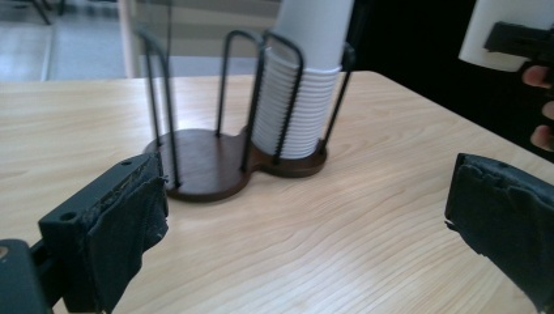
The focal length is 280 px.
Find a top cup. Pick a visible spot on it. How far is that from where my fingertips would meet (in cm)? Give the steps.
Where the fingertips would meet: pixel (302, 162), depth: about 11.2 cm
Top cup: pixel (312, 22), depth: about 23.7 cm
Forward = object depth - fingertip depth = 23.7 - 11.2 = 12.5 cm
Right of the fingertips: about 2.0 cm
Down from the fingertips: about -11.4 cm
Straight-line distance = sqrt(forward^2 + right^2 + down^2) = sqrt(12.5^2 + 2.0^2 + (-11.4)^2) = 17.0 cm
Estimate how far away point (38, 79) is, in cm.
168.2
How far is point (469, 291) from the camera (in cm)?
22.6
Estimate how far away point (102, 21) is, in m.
2.837
